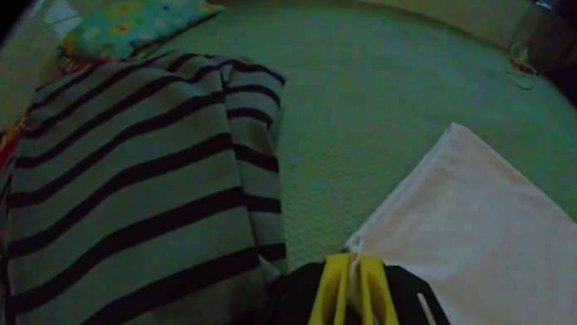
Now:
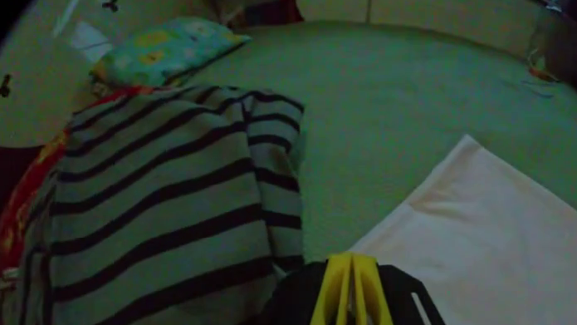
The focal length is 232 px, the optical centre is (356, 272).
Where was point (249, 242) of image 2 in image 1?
[231, 231]
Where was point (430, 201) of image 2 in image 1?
[422, 189]
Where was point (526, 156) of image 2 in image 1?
[508, 147]
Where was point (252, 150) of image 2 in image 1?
[231, 124]
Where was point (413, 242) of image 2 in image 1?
[401, 230]
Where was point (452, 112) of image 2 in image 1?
[436, 97]
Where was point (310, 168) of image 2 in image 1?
[290, 147]
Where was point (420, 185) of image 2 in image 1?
[407, 170]
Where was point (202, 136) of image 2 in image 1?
[175, 108]
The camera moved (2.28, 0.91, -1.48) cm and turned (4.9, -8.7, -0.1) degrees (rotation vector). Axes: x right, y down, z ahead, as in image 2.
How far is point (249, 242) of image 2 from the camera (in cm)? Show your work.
Same point in image 1: (231, 231)
Lens distortion: too large to triangulate
Depth by eye ≈ 17.9 cm
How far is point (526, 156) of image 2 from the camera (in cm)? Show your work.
Same point in image 1: (508, 147)
Lens distortion: too large to triangulate
Depth by eye ≈ 35.4 cm
